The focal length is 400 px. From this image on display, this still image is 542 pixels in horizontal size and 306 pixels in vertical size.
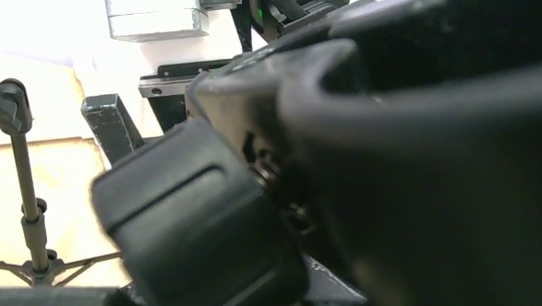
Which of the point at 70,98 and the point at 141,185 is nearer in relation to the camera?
the point at 141,185

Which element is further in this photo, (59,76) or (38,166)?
(59,76)

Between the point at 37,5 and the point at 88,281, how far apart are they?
0.526 metres

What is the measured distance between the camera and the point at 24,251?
1.654ft

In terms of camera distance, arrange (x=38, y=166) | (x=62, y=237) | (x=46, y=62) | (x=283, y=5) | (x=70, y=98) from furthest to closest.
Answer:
1. (x=46, y=62)
2. (x=70, y=98)
3. (x=38, y=166)
4. (x=62, y=237)
5. (x=283, y=5)

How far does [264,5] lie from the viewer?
287mm

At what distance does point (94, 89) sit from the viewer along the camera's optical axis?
0.726 metres

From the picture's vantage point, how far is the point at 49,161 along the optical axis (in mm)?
613

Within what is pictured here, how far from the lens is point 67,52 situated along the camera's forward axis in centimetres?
78.2

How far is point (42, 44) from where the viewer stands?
0.772 metres

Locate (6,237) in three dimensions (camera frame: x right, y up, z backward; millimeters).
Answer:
(-340, -109, -511)

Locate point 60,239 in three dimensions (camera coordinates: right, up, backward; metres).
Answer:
(-0.280, -0.115, -0.528)

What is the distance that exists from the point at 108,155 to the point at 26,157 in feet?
0.418

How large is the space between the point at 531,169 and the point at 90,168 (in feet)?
2.187

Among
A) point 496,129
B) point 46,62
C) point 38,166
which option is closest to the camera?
point 496,129

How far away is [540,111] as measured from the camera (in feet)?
0.104

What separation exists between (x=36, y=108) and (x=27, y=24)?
183 millimetres

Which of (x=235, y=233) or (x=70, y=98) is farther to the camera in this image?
(x=70, y=98)

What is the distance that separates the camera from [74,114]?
2.297 feet

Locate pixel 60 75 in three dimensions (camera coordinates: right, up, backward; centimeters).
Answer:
(-40.8, 15.1, -76.6)

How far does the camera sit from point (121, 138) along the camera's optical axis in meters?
0.226
